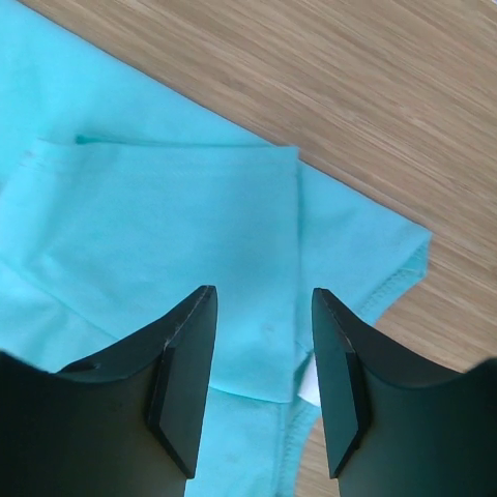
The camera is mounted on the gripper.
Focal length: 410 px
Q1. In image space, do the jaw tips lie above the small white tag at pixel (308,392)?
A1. Yes.

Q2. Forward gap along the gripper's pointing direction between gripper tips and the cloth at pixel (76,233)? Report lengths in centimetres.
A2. Roughly 7 centimetres.

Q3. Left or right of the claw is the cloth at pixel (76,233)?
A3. Left.

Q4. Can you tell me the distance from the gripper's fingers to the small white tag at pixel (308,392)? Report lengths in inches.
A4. Roughly 4 inches.

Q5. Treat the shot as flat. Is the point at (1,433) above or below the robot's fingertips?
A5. Below.

